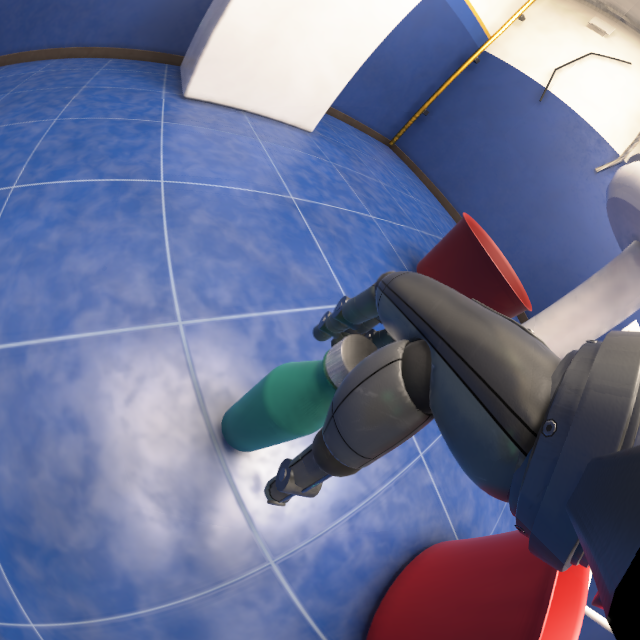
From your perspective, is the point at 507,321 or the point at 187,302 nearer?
the point at 507,321

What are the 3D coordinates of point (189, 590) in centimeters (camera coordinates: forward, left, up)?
(16.0, 13.6, -28.3)

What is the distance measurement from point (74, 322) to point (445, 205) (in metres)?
2.16

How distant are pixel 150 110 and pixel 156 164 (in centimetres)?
34.5

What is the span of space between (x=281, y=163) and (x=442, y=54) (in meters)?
1.96

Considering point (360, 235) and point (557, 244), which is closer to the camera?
point (360, 235)

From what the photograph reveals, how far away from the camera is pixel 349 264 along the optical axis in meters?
0.61

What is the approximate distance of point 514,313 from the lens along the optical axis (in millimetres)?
607

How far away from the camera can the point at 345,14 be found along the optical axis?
527 millimetres

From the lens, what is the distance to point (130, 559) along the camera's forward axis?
0.15m

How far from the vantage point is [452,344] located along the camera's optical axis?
2.89 inches

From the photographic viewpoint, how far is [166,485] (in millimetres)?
219

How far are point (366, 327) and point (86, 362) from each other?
307 mm

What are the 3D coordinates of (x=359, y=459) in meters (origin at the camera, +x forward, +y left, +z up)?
(0.098, -0.016, -0.055)

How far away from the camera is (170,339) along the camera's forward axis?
1.006 feet

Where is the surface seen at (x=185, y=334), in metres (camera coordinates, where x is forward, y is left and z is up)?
(0.322, 0.173, -0.019)

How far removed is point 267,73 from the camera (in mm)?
697

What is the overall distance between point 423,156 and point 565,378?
2.40 m

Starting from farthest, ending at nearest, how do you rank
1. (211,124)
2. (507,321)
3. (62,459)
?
(211,124) → (62,459) → (507,321)

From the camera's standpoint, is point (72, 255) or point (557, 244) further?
point (557, 244)

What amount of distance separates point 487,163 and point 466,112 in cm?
49.5

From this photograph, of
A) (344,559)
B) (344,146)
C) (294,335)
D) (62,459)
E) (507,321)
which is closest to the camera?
(507,321)

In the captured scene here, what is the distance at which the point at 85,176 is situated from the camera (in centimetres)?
32.4
